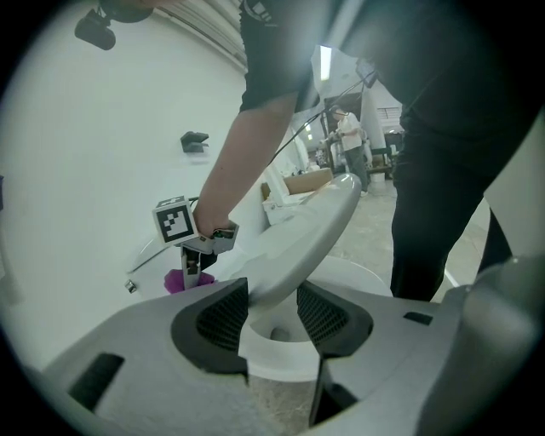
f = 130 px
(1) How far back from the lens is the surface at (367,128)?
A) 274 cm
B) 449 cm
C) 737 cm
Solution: A
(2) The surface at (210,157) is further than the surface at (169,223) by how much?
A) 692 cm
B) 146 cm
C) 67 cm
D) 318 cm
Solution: C
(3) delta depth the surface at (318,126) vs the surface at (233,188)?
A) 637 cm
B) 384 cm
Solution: B
